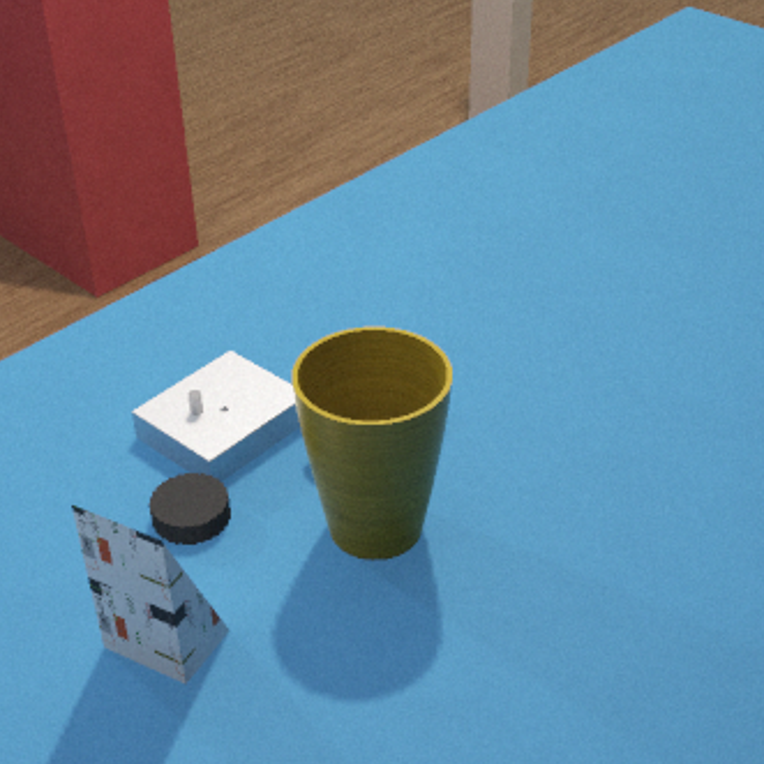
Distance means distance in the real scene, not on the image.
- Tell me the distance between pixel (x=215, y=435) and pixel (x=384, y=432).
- 169 mm
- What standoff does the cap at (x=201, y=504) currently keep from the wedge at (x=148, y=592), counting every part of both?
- 42 mm
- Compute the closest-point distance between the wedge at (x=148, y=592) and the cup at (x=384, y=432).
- 83 mm
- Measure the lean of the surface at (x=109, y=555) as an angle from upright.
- 0°
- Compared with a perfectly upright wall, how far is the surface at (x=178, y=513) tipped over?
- 88°
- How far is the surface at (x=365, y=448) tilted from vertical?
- 6°
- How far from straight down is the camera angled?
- 52°
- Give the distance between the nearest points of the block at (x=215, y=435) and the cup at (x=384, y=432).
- 66 mm
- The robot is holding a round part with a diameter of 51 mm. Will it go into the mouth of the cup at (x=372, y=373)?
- yes
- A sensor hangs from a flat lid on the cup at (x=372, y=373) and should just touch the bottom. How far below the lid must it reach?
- 111 mm
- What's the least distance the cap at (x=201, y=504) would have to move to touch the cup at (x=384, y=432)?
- 56 mm
